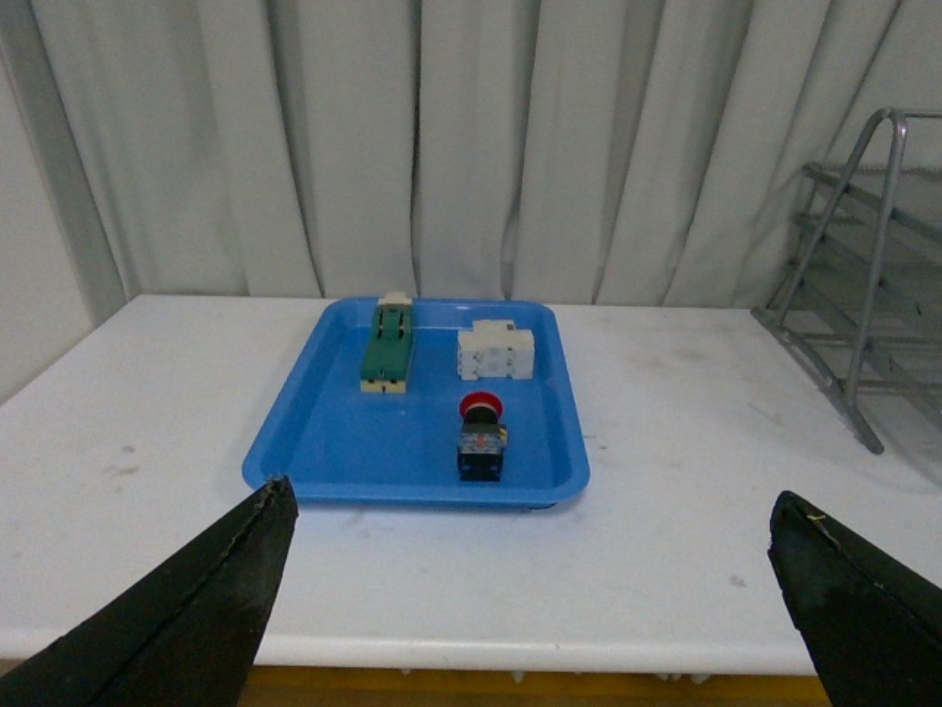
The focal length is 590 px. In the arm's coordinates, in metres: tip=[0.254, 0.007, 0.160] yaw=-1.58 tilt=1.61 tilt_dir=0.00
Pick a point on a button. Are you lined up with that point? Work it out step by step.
Button: at (482, 433)
Spot straight below the gripper: below the image
Offset right in the image ~ 0.004 m
Offset up in the image ~ 0.310 m
Image right, in the arm's axes = (cos(yaw), sin(yaw)) = (cos(-1.58), sin(-1.58)) = (-0.009, -1.000)
Image up, in the arm's axes = (-sin(yaw), cos(yaw)) = (1.000, -0.009)
Move = offset right * image right + offset up * image up = 0.004 * (-0.009, -1.000) + 0.310 * (1.000, -0.009) = (0.310, -0.007) m
Target = tip + move = (0.254, 0.007) + (0.310, -0.007) = (0.564, 0.000) m
Length of the move = sqrt(0.310**2 + (-0.007)**2) = 0.310 m
Lined up (within 0.02 m)? 0.310 >= 0.02, so no
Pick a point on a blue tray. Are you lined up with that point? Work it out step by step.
Blue tray: at (296, 444)
Spot straight below the gripper: below the image
Offset right in the image ~ -0.153 m
Offset up in the image ~ 0.331 m
Image right, in the arm's axes = (cos(yaw), sin(yaw)) = (cos(-1.58), sin(-1.58)) = (-0.009, -1.000)
Image up, in the arm's axes = (-sin(yaw), cos(yaw)) = (1.000, -0.009)
Move = offset right * image right + offset up * image up = -0.153 * (-0.009, -1.000) + 0.331 * (1.000, -0.009) = (0.332, 0.150) m
Target = tip + move = (0.254, 0.007) + (0.332, 0.150) = (0.586, 0.157) m
Length of the move = sqrt(0.332**2 + 0.150**2) = 0.364 m
Lined up (within 0.02 m)? 0.364 >= 0.02, so no
